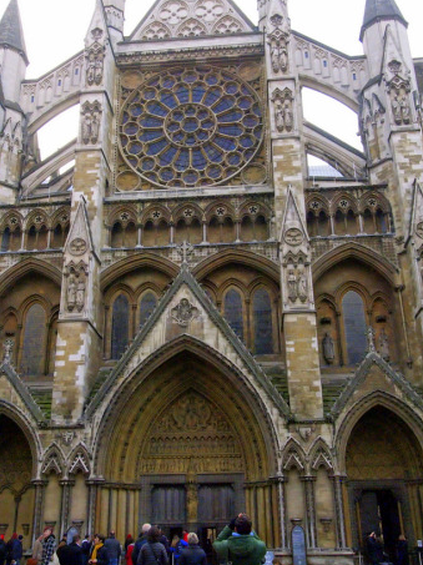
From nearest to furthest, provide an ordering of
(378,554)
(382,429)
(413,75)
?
1. (378,554)
2. (382,429)
3. (413,75)

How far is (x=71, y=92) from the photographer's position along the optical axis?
29.6 m

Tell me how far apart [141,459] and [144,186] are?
11.0m

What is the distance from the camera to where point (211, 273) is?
2565 centimetres

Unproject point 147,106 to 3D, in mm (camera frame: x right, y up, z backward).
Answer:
(-2788, 7710, -29488)

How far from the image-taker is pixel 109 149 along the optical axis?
92.3 ft

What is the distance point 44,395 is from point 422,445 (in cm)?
1273

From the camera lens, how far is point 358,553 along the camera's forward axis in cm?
2166

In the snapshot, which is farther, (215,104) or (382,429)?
(215,104)

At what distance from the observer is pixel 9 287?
2591 cm

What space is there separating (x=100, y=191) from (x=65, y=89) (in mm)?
6637

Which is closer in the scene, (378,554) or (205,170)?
(378,554)

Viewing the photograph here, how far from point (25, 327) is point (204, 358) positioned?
7444mm

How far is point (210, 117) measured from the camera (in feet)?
94.9

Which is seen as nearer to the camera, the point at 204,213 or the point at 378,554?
the point at 378,554

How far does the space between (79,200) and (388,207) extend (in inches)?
455

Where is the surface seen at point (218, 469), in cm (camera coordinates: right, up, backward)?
(25, -639, -2350)

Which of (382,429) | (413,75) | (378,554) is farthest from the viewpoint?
(413,75)

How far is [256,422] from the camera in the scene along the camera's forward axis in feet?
73.9

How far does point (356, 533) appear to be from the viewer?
22339mm

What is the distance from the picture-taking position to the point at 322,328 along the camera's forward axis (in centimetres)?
2505

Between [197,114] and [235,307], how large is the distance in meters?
9.05

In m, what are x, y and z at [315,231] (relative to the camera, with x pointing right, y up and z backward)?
(3.89, 1.93, -25.60)
